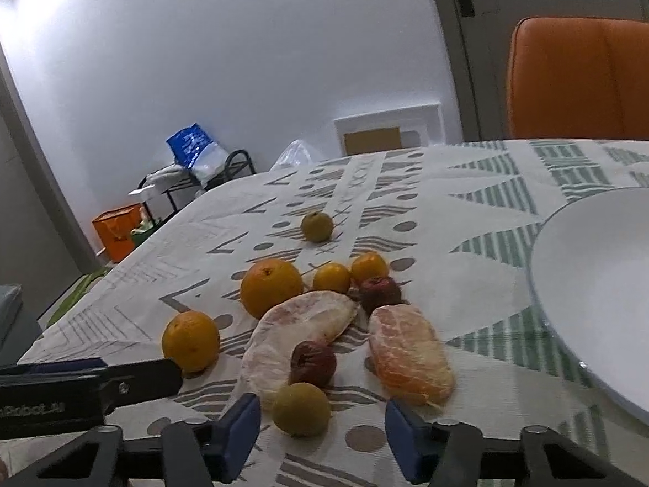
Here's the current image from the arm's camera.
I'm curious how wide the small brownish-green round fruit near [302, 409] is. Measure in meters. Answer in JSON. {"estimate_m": 0.027}
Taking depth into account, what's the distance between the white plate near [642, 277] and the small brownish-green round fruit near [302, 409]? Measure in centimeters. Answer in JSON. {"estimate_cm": 21.0}
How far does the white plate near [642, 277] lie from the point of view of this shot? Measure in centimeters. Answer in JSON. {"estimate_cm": 19.1}
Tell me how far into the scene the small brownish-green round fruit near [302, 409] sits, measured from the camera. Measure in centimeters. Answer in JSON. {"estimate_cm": 18.3}
